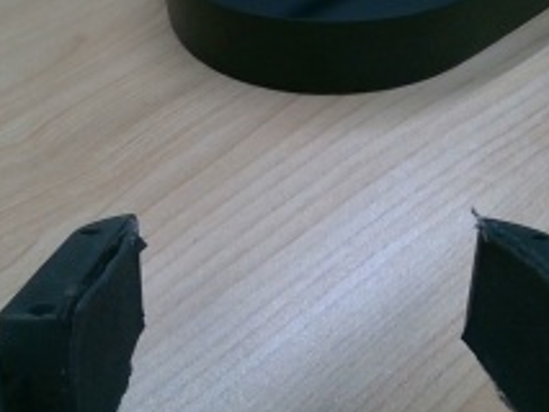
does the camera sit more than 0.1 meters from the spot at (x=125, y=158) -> Yep.
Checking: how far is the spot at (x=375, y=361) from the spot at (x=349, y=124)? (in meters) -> It comes to 0.089 meters.
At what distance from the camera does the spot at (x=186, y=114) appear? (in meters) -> Approximately 0.209 meters.
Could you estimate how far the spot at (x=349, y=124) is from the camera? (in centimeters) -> Roughly 20.0 centimeters from the viewpoint.
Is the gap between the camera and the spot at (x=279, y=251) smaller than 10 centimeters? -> Nope.
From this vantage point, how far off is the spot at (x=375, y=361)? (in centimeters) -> Somewhere near 14.3 centimeters.
